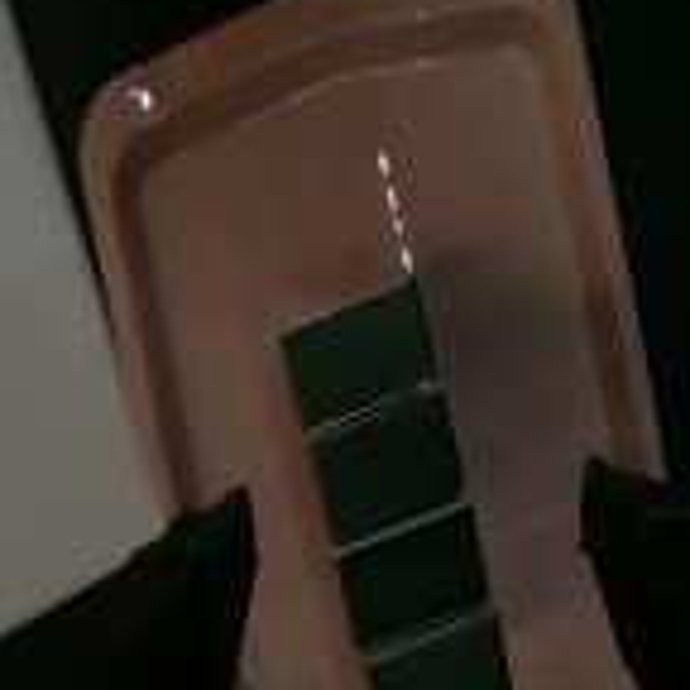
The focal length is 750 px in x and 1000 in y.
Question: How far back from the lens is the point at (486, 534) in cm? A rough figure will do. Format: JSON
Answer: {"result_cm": 24}

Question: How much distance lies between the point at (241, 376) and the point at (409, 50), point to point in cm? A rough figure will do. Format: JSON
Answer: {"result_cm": 9}

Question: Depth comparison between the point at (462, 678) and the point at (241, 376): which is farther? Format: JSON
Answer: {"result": "point at (241, 376)"}

